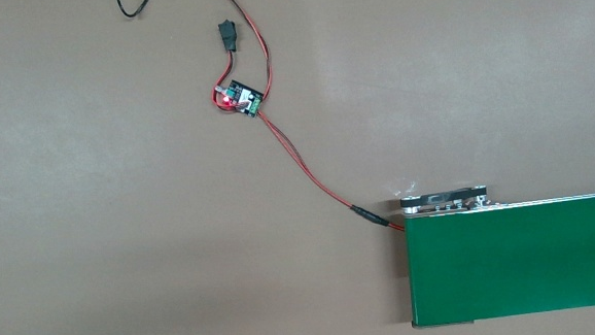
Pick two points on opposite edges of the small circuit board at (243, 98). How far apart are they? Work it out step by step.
True span: about 5.3 cm
Edges: (225, 89), (259, 106)
Span in the image = sqrt((259 - 225)^2 + (106 - 89)^2) = 38 px
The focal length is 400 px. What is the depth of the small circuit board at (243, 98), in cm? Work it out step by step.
Distance = focal length * true span / span in the image = 400 * 5.3 / 38 = 55.8 cm
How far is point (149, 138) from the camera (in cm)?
57.5
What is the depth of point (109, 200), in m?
0.591
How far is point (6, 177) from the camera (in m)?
0.588
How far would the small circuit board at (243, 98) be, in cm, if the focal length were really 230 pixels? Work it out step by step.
Distance = focal length * true span / span in the image = 230 * 5.3 / 38 = 32.1 cm
